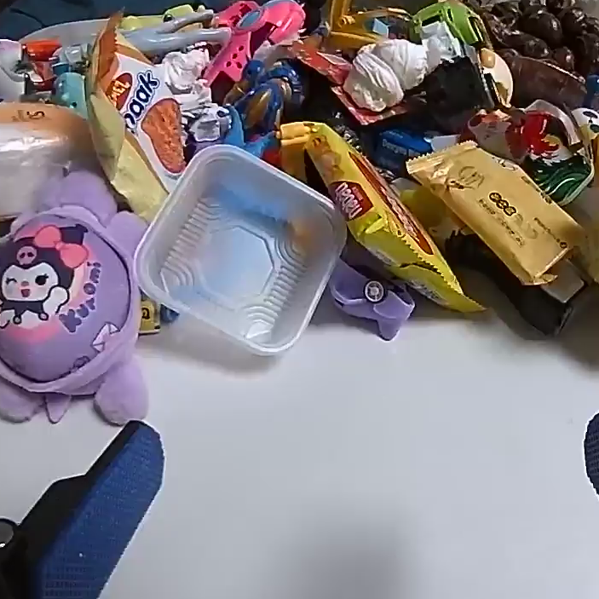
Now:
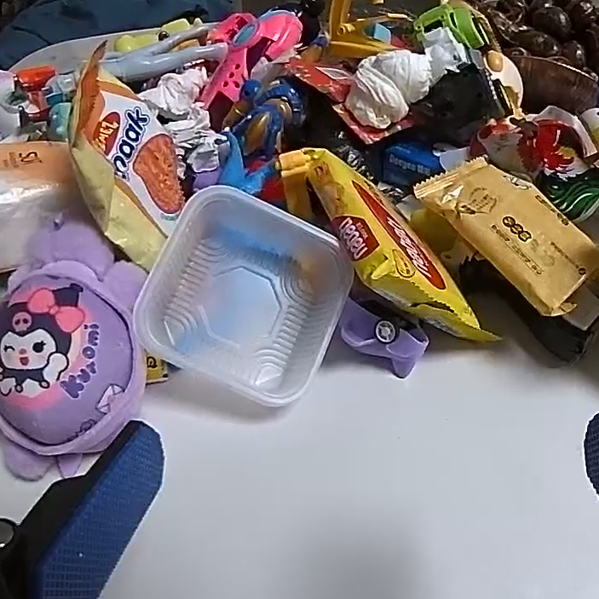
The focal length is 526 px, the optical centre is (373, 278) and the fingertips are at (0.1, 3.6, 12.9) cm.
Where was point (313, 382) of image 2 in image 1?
[303, 335]
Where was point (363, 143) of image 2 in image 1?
[358, 124]
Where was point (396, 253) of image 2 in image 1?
[389, 215]
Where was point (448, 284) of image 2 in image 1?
[435, 252]
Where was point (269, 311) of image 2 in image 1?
[262, 270]
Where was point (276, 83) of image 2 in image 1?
[278, 65]
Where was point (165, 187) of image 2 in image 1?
[169, 148]
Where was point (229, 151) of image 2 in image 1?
[231, 123]
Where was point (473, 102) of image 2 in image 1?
[465, 93]
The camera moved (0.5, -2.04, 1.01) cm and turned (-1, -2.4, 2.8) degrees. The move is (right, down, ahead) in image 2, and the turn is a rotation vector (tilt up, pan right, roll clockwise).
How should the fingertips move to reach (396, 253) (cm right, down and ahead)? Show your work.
Same point in image 1: (389, 215)
Lens distortion: small
Without the rotation = (389, 215) rotated by (1, 2.4, -2.8) degrees = (408, 204)
Shift in y = 204 - 253 = -49 px
Pixels from centre = 204 - 278 = -74 px
Depth = (focal length × move down - pixels from centre × move ahead) / shift = (526 × (-2.04) - (-74) × 1.01) / (-49) = (-1073.04 - (-74.74)) / (-49) = -998.3 / (-49) = 20.4 cm
Right of the camera = (x - centre x) × depth / focal length = (396 - 373) × 20.4 / 526 = 0.9 cm
Down from the camera = (y - centre y) × depth / focal length = (253 - 278) × 20.4 / 526 = -1.0 cm
From the fingertips = (right, down, depth) - fingertips = (0.9, -1.0, 20.4) - (0.1, 3.6, 12.9) = (0.8, -4.6, 7.5) cm
Between the fingers? no
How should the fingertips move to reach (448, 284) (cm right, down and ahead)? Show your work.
Same point in image 1: (435, 252)
Lens distortion: small
Without the rotation = (435, 252) rotated by (1, 2.4, -2.8) degrees = (456, 239)
Shift in y = 239 - 284 = -45 px
Pixels from centre = 239 - 278 = -39 px
Depth = (focal length × move down - pixels from centre × move ahead) / shift = (526 × (-2.04) - (-39) × 1.01) / (-45) = (-1073.04 - (-39.39)) / (-45) = -1033.65 / (-45) = 23.0 cm
Right of the camera = (x - centre x) × depth / focal length = (448 - 373) × 23.0 / 526 = 3.3 cm
Down from the camera = (y - centre y) × depth / focal length = (284 - 278) × 23.0 / 526 = 0.3 cm
From the fingertips = (right, down, depth) - fingertips = (3.3, 0.3, 23.0) - (0.1, 3.6, 12.9) = (3.2, -3.3, 10.1) cm
Between the fingers? no
